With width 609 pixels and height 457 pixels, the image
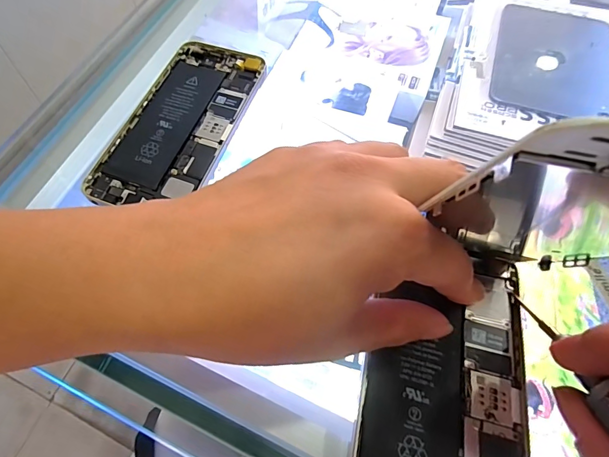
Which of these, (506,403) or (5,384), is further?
(5,384)

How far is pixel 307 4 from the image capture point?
24.04 inches

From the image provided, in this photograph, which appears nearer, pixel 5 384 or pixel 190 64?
pixel 190 64

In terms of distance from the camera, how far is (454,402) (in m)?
0.156

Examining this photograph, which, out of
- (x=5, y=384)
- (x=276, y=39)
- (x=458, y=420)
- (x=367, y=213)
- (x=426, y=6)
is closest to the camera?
(x=367, y=213)

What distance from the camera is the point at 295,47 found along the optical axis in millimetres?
556

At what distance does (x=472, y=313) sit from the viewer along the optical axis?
6.78 inches

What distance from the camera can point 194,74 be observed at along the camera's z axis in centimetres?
22.4

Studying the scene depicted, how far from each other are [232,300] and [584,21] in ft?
2.117

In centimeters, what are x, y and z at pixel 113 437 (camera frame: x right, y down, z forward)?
(-47.1, 50.7, 91.6)

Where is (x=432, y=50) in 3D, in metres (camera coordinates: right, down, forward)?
(0.181, -0.262, 0.576)

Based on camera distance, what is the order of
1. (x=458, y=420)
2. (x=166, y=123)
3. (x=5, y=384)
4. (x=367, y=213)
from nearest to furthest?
(x=367, y=213)
(x=458, y=420)
(x=166, y=123)
(x=5, y=384)

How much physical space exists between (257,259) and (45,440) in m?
1.162

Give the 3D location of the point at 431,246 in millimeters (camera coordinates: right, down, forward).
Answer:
(36, 5, 119)

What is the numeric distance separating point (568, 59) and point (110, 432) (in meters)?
1.139

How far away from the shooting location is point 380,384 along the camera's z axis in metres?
0.156

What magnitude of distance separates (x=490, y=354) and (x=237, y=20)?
1.915 ft

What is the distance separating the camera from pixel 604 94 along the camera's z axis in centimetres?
49.5

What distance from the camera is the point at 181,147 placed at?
19.8 centimetres

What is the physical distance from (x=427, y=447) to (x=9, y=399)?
1175mm

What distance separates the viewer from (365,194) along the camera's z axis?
0.382ft

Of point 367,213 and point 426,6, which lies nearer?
point 367,213

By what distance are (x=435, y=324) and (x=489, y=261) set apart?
0.148 ft
